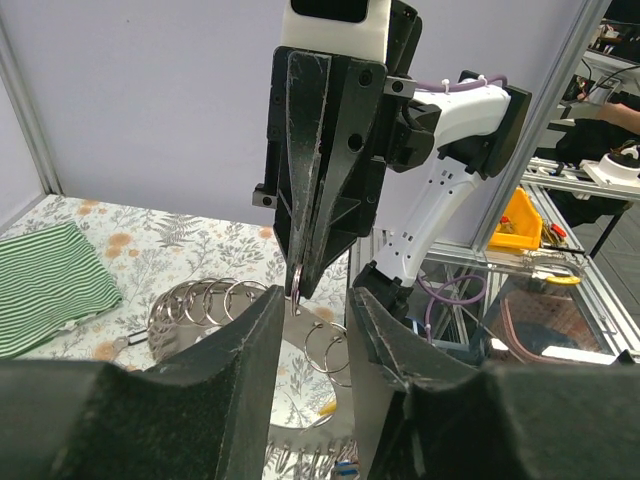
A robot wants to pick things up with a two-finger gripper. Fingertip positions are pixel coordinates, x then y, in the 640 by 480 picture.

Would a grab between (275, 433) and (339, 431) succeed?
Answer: No

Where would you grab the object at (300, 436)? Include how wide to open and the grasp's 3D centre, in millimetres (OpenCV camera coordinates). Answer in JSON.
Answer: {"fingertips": [[307, 422], [316, 449]], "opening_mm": 39, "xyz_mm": [-15, 263, 533]}

